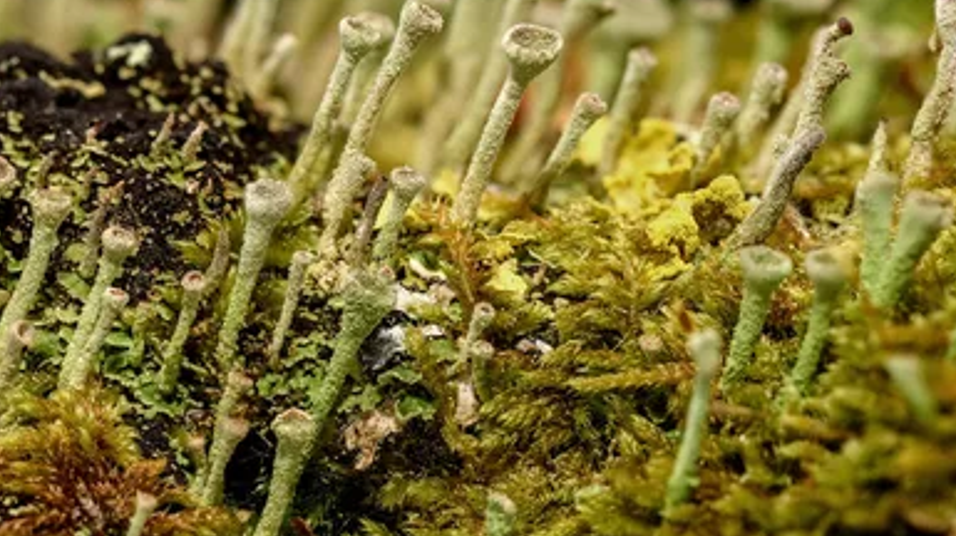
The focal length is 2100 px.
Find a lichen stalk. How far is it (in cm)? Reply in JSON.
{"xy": [942, 83], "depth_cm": 15.4}
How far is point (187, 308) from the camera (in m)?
0.150
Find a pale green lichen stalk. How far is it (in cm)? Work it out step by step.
Position in the image: (505, 107)
Endpoints: (458, 222), (540, 28)
Size in pixels = √((540 − 458)² + (222 − 28)²) = 211 px
Actual size ≈ 1.5 cm
Distance from the camera = focal length × actual size / size in pixels = 2100 × 1.5 / 211 = 14.9 cm
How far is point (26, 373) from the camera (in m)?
0.151
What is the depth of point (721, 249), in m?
0.156
